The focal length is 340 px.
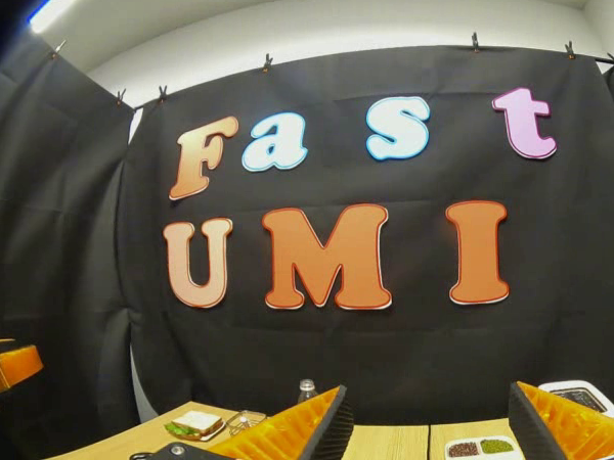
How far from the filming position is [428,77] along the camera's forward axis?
3.201 feet

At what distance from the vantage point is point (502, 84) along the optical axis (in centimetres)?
88.1

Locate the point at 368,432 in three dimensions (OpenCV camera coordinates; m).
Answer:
(0.113, 0.603, 0.706)

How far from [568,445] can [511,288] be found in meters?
0.825

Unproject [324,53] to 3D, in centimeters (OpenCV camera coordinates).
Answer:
(0.6, -83.5, 121.0)

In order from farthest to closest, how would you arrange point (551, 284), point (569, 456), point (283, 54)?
point (283, 54) > point (551, 284) > point (569, 456)

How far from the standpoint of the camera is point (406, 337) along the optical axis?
0.808 meters

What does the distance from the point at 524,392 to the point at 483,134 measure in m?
0.955

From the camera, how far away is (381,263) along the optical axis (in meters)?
0.870

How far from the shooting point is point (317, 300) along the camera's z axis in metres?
0.908

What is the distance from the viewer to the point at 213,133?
3.851 ft

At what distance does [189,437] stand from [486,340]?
0.873 metres

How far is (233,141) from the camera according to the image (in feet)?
3.718

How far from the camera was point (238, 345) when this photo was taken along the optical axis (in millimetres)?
975

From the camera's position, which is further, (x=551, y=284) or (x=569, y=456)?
(x=551, y=284)

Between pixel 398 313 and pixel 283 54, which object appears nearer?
pixel 398 313

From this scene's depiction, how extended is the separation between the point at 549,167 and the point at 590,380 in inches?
30.03

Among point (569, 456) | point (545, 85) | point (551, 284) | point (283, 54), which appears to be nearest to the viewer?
point (569, 456)

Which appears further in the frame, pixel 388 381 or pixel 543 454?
pixel 388 381

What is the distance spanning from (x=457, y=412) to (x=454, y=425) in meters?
0.081

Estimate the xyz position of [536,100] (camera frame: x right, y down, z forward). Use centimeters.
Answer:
(71.9, -52.4, 82.5)

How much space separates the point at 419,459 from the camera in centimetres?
52.6

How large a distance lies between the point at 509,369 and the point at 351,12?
1.781 meters
